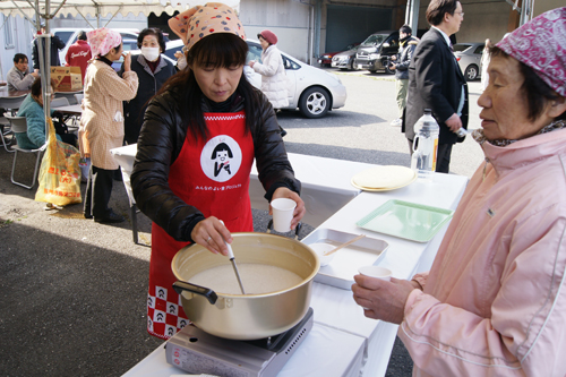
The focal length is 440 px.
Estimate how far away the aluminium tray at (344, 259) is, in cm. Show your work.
Edges: (301, 240), (382, 258)
Real span: about 35.1 cm
Span in pixels = sqrt((382 - 301)^2 + (258 - 240)^2) = 83 px
Depth = focal length * real span / span in pixels = 440 * 35.1 / 83 = 186.1 cm
